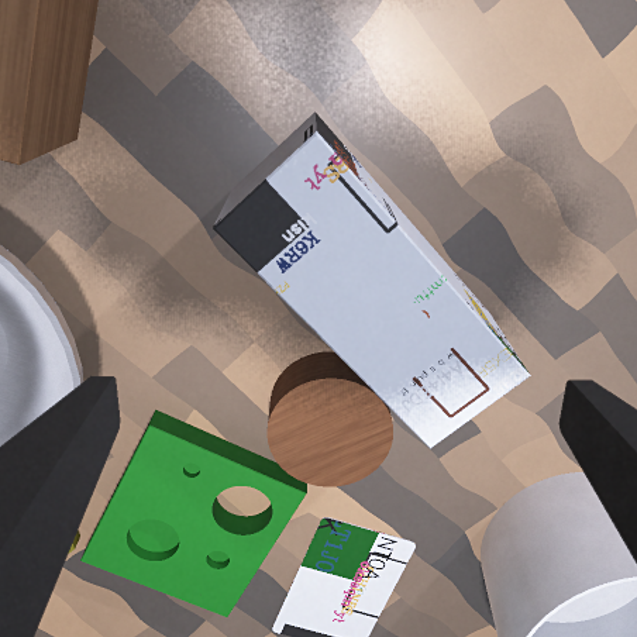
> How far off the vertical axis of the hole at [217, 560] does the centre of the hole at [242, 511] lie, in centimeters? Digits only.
3
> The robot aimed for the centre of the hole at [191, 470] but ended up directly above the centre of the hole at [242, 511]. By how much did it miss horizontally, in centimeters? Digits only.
3
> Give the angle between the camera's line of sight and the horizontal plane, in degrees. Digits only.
67
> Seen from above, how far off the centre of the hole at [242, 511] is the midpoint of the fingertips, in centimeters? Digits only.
15
